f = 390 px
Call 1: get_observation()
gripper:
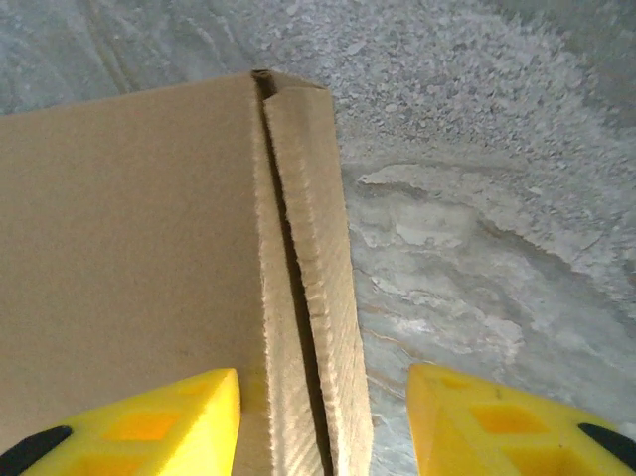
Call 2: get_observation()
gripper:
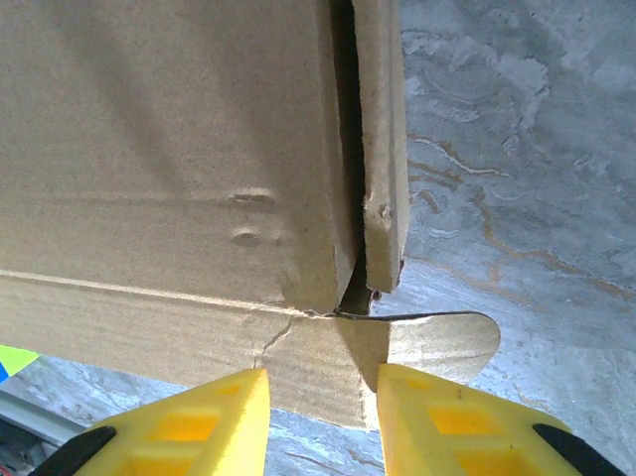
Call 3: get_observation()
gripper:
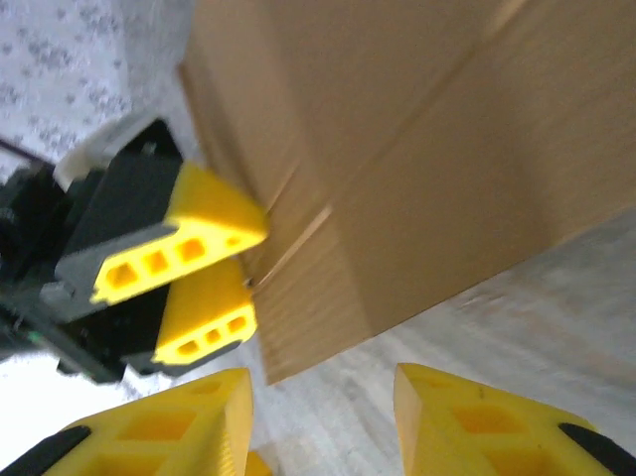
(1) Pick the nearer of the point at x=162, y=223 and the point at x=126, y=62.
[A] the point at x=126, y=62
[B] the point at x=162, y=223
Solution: [B]
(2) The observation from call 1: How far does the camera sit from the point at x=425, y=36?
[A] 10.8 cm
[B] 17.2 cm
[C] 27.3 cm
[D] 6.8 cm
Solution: [A]
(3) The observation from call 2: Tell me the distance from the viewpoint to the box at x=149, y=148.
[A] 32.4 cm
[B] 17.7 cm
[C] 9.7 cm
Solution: [C]
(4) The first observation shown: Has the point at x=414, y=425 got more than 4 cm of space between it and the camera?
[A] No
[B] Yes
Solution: [B]
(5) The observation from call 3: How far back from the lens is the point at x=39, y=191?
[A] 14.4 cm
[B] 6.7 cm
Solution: [A]
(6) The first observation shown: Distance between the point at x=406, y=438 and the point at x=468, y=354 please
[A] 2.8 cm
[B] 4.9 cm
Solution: [B]
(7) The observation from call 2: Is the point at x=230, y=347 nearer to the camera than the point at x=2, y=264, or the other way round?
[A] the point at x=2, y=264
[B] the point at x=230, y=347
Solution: [B]
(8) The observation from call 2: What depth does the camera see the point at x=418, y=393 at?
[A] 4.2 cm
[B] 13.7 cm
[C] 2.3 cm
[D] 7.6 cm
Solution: [D]
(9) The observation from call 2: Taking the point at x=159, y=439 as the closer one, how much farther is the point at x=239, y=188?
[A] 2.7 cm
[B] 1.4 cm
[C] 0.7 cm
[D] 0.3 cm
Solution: [A]
